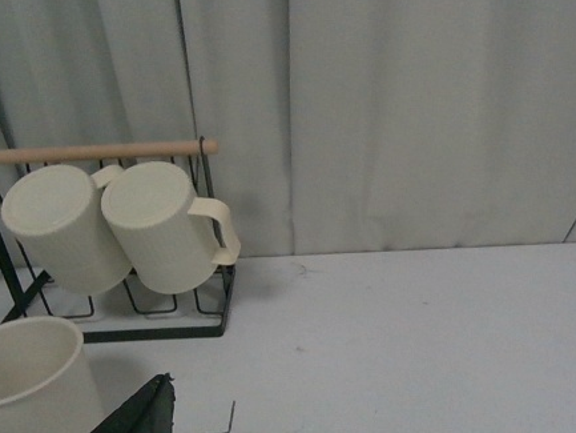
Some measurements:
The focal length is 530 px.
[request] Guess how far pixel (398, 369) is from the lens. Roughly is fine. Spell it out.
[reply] four hundred fifty-nine millimetres
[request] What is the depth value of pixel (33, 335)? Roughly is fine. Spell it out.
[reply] four hundred eleven millimetres
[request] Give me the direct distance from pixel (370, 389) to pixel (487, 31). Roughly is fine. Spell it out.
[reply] three hundred forty-nine millimetres
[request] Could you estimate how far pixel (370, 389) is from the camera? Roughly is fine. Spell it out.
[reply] four hundred forty millimetres
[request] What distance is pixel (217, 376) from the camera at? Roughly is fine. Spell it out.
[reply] four hundred sixty-nine millimetres
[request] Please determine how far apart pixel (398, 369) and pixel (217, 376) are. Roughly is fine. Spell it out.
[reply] one hundred sixty-two millimetres
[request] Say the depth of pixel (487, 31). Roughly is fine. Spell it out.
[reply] five hundred two millimetres
